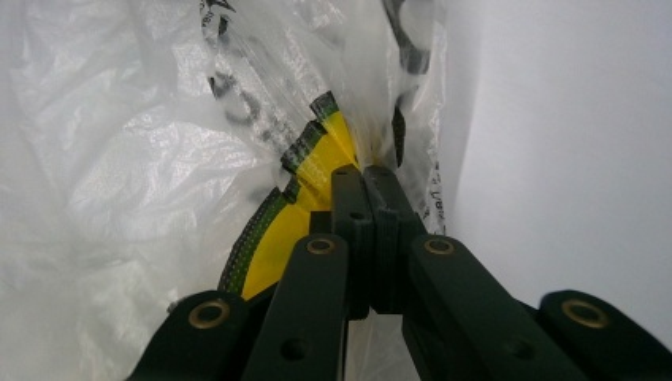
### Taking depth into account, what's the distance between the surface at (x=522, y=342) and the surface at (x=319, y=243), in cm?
Around 4.1 cm.

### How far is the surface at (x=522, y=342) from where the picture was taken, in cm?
Around 5.0 cm.

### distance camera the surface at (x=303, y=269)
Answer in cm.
Around 6.7 cm.

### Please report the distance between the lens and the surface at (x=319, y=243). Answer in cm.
Around 7.5 cm.

